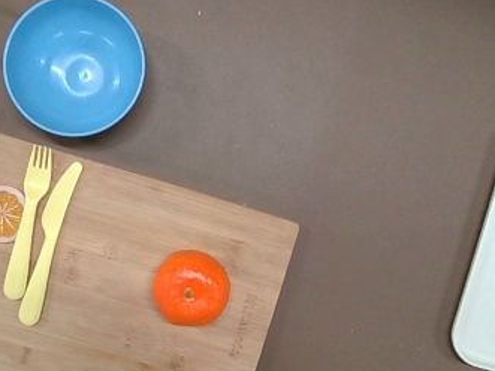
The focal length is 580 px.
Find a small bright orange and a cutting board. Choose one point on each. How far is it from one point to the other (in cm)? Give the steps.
Small bright orange: pixel (192, 283), depth ≈ 53.8 cm
Cutting board: pixel (102, 344), depth ≈ 59.6 cm
Offset in the image plane ≈ 11.6 cm
Depth offset = 59.6 − 53.8 = 5.8 cm
Total distance = √(offset in the image plane² + depth offset²) = √(11.6² + 5.8²) = 13.0 cm
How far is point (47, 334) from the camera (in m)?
0.595
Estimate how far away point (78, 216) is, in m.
0.591
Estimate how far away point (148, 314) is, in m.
0.595
